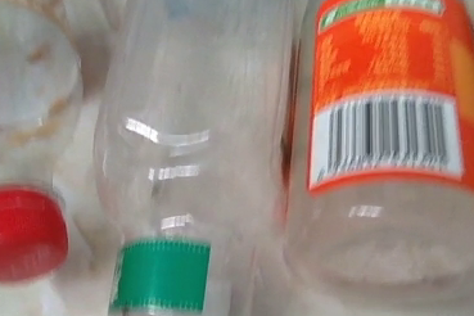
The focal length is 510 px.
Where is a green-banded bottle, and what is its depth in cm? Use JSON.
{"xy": [163, 275], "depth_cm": 12.8}
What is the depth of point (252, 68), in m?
0.143
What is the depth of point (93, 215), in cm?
19.0
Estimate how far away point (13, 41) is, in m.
0.173
